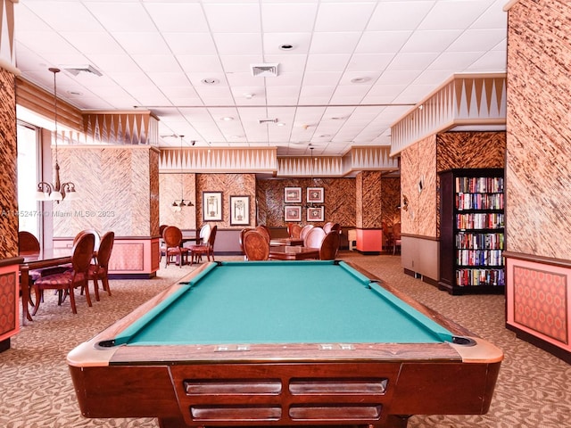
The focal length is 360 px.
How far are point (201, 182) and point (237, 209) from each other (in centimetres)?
158

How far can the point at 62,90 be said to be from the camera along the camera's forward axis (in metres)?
6.12

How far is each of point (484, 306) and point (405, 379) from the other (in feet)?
15.1

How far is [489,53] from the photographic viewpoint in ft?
15.9

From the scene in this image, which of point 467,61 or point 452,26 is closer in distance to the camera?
point 452,26

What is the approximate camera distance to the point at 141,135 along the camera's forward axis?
733cm

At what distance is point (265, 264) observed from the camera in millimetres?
3469

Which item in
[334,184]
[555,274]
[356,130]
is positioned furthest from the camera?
[334,184]

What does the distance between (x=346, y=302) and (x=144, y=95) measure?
5837 millimetres

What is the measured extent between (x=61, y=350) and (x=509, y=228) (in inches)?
185

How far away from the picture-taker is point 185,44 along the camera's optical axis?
447cm

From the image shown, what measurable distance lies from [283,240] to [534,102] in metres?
5.44

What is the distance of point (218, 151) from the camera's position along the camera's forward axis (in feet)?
38.2

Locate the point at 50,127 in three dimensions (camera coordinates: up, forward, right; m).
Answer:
(1.64, 6.88, -4.44)

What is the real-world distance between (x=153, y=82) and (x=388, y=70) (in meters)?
3.60

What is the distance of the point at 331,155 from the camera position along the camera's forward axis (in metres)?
13.4

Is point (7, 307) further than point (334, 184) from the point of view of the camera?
No

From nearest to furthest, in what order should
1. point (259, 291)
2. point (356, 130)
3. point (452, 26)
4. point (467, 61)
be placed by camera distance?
point (259, 291) < point (452, 26) < point (467, 61) < point (356, 130)

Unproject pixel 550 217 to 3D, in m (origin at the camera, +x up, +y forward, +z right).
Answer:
(-0.03, 3.29, 2.39)

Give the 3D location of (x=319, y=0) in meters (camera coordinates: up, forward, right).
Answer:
(2.11, 3.60, 0.34)

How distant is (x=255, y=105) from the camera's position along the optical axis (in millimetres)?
7016

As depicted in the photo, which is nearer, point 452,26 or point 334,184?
point 452,26

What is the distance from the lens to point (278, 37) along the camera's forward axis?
4.34 m
